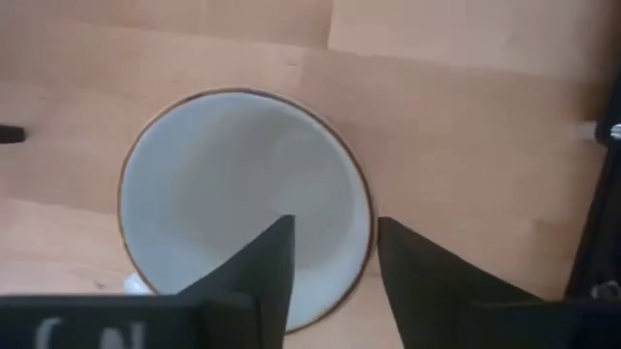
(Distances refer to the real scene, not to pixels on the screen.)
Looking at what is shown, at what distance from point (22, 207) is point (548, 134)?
1.310 feet

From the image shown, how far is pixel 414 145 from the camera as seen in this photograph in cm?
21.0

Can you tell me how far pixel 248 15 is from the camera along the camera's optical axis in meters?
0.211

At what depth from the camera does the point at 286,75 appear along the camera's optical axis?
0.213m

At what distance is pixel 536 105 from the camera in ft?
0.640

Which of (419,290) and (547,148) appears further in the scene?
(547,148)

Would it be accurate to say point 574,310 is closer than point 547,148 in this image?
Yes

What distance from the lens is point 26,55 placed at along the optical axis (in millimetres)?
237

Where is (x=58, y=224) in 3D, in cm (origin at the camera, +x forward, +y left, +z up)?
(25.9, 20.8, -4.1)

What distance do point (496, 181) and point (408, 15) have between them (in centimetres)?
12.2

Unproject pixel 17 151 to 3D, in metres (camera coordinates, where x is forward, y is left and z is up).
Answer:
(0.252, 0.235, 0.019)

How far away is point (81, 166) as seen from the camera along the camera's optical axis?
247 mm

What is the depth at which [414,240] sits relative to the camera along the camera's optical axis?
0.275 feet

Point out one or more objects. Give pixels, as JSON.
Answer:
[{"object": "red mug", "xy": [243, 209]}]

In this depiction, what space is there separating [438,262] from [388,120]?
15.1 cm

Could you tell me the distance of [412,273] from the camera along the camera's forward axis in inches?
2.96

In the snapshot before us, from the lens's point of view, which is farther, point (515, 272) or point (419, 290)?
point (515, 272)

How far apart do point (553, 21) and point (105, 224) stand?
0.345m
